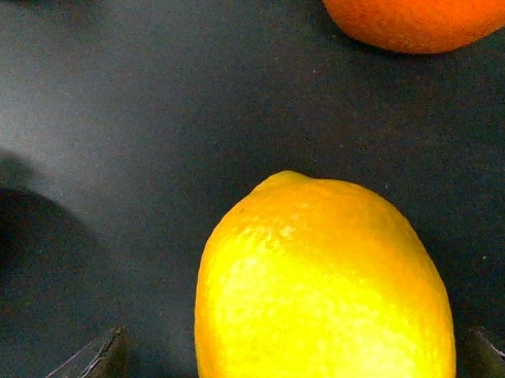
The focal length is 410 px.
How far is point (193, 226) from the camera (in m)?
0.151
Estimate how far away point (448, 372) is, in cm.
8.9
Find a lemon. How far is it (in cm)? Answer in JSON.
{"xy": [326, 333], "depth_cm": 8.1}
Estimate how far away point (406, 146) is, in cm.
16.2
